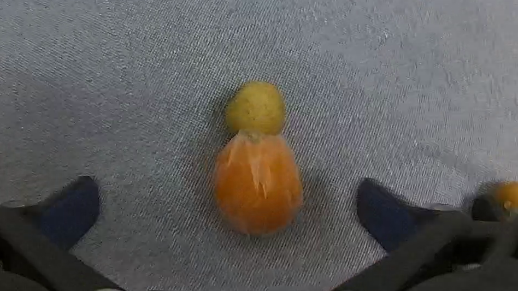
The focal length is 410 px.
| the plastic-wrapped orange at (x=258, y=190) measured width | 1.3 inches. |
